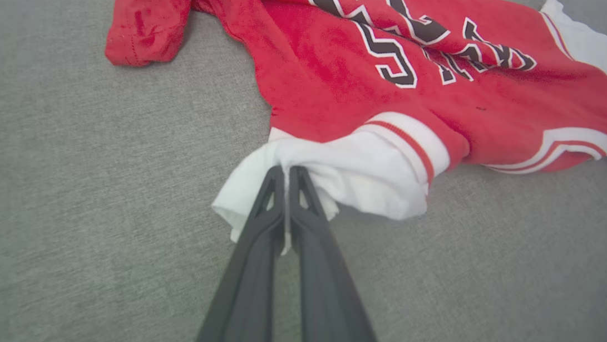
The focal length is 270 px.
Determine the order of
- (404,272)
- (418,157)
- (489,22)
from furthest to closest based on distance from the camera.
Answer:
1. (489,22)
2. (404,272)
3. (418,157)

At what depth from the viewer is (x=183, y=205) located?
0.472ft

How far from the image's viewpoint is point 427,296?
153 millimetres

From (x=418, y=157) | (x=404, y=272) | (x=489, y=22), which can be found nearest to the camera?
(x=418, y=157)

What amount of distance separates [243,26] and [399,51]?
0.349 ft

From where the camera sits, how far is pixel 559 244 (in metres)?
0.179

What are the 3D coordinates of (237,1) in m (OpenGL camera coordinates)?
(-0.044, 0.114, -0.174)

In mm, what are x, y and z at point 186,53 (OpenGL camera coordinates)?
(-80, 80, -179)

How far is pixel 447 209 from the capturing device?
0.555 ft

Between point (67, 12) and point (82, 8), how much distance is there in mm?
11

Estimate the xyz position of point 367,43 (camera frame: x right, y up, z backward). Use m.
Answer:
(0.042, 0.085, -0.175)

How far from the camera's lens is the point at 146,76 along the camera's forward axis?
6.61 inches

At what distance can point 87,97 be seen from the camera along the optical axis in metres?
0.158

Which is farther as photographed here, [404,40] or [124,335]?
[404,40]

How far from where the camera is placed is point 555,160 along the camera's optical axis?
0.176 m

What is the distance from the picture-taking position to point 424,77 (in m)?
0.180

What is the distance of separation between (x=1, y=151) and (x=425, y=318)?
0.249 metres

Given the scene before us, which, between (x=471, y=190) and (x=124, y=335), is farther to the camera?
(x=471, y=190)

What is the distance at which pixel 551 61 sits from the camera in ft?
0.680

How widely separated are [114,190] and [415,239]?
0.550 ft

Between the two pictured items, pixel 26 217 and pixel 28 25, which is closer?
pixel 26 217

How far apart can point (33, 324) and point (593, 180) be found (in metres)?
0.357

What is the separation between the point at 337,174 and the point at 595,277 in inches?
8.38
